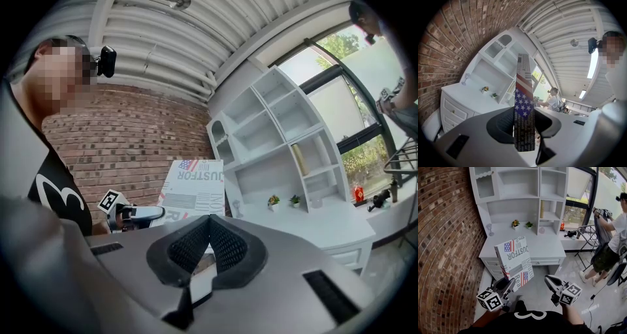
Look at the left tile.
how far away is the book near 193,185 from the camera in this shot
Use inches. I'd say 10.0 in.
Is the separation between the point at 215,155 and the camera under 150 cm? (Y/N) Y
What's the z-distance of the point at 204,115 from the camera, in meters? Depth: 1.529 m.
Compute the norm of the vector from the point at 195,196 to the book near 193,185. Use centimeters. Estimated: 3.0 cm.
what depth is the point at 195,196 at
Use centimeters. Approximately 23.4 cm.
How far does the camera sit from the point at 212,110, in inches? Roughly 63.0 in.
